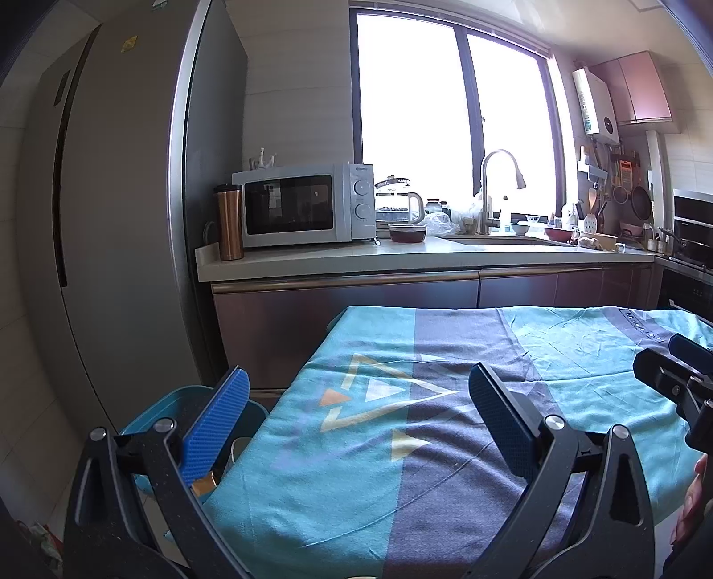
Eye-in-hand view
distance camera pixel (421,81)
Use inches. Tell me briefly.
Pixel (421,81) appears at a camera distance of 46 in.

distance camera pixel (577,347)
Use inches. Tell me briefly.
Pixel (577,347) appears at a camera distance of 13 in.

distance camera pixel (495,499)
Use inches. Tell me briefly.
Pixel (495,499) appears at a camera distance of 5 in.

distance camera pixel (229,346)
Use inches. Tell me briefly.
Pixel (229,346) appears at a camera distance of 27 in.

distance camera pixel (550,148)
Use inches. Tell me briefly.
Pixel (550,148) appears at a camera distance of 53 in.

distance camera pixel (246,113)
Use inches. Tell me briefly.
Pixel (246,113) appears at a camera distance of 39 in.

